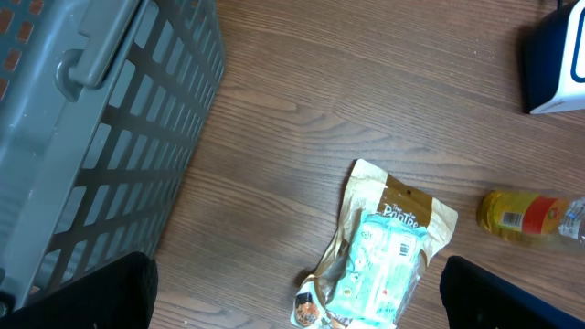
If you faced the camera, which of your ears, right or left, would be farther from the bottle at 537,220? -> Right.
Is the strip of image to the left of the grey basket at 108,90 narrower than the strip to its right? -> Yes.
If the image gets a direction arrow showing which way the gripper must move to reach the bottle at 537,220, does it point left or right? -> Right.
